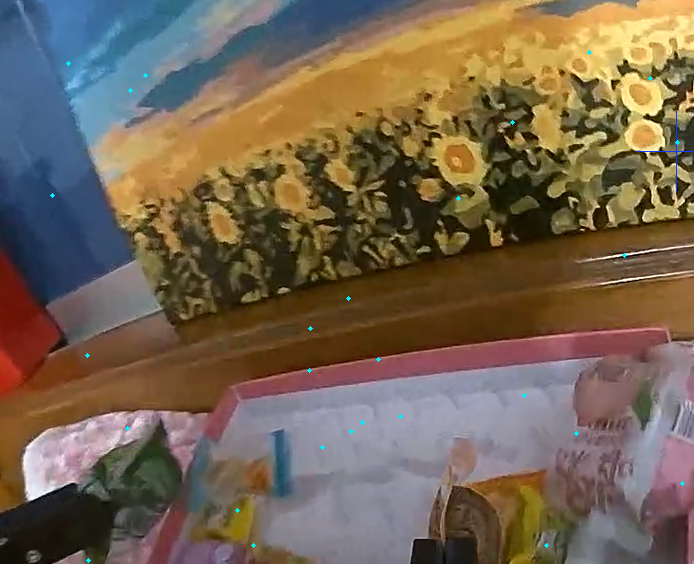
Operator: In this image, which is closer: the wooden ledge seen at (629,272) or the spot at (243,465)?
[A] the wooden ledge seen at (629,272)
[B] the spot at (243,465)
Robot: A
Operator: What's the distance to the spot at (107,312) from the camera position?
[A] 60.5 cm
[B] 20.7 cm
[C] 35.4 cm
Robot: A
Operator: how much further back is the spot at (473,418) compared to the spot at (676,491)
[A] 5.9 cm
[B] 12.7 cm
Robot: B
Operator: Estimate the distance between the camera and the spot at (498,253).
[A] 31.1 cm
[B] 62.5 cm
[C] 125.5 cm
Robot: A
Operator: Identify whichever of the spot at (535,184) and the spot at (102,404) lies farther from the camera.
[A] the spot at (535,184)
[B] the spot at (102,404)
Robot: B
